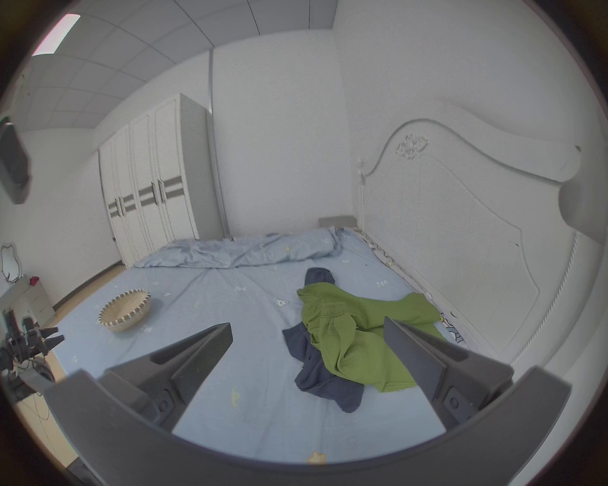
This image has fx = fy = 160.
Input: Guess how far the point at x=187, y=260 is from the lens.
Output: 96 centimetres
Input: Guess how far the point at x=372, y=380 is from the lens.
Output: 24 centimetres
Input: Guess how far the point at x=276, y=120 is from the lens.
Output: 151 centimetres
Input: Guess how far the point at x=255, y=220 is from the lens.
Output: 190 centimetres
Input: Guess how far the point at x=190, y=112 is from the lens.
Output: 117 centimetres
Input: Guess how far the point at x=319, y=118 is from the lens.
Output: 149 centimetres
